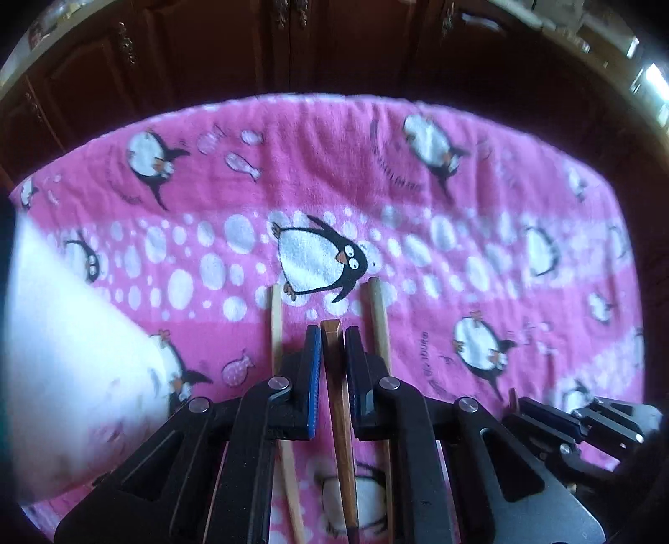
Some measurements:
Prompt: From this vantage point, how far off is point [420, 349], in metres?
Response: 0.137

Prompt: At what distance from the camera does point [321, 156] appear, in metres?
Response: 0.146

Prompt: camera to point [361, 172] distance pls
I need it in metres.
Response: 0.151

Prompt: Now find how far point [504, 261] is from point [420, 349]. I need it in metres.
Response: 0.099

Prompt: From the camera's point of view, is point [184, 194] more than 0.059 m away? (Y/N)
Response: Y

Prompt: What's the camera depth reading for point [504, 261], in metres?
Response: 0.162

